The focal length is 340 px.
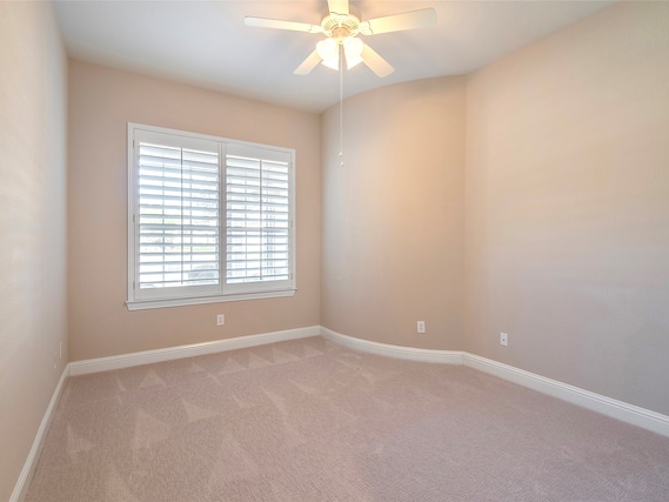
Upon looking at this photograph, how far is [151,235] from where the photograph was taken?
3.46 meters

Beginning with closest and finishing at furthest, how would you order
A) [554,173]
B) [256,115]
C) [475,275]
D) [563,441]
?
[563,441] < [554,173] < [475,275] < [256,115]

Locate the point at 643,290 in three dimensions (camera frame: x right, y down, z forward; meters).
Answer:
(2.07, 0.27, 2.24)

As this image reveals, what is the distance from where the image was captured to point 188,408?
260 centimetres

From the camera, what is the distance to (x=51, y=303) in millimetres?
2525

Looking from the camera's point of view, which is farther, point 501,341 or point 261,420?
point 501,341

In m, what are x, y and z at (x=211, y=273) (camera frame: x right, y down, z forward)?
(-1.35, 0.24, 3.81)

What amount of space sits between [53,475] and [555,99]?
4125 mm

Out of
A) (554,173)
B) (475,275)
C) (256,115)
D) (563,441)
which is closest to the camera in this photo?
(563,441)

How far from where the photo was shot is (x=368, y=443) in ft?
6.89

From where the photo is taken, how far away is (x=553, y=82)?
2692 millimetres

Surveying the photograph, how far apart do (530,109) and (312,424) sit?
9.95 ft

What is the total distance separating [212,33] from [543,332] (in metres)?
3.62

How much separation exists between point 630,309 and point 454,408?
140 cm

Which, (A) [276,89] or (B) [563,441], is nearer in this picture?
(B) [563,441]

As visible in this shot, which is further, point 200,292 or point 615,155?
point 200,292

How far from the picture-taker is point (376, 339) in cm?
380

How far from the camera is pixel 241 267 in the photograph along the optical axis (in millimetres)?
3993

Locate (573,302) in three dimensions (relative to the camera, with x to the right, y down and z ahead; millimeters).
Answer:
(1846, 399, 2596)

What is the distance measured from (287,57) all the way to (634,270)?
321 centimetres

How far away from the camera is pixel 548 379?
2.75 m

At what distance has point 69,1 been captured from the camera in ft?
7.98

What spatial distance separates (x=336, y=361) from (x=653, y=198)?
2891mm
